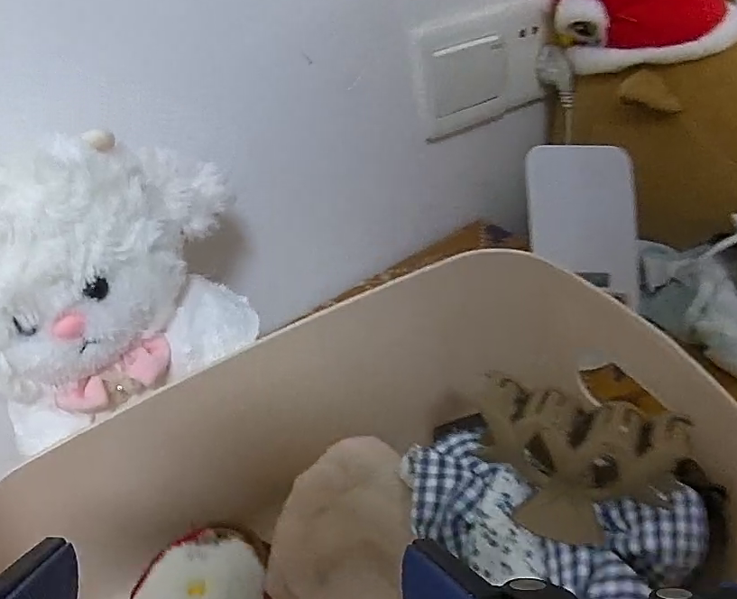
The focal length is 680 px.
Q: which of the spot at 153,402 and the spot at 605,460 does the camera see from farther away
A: The spot at 153,402
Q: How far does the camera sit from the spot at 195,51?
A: ~0.355 m
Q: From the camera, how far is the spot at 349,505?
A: ~0.263 m
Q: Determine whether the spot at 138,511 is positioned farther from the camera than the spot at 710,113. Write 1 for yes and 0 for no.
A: 0
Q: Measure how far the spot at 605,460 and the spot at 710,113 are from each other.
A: ~0.332 m
